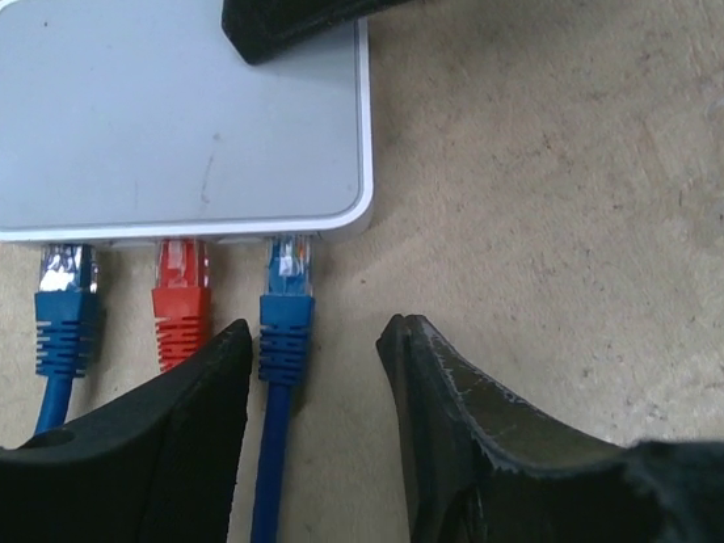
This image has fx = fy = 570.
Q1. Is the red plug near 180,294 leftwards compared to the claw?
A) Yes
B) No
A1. A) Yes

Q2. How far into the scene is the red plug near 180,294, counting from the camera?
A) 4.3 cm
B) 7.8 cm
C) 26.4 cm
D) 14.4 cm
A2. D) 14.4 cm

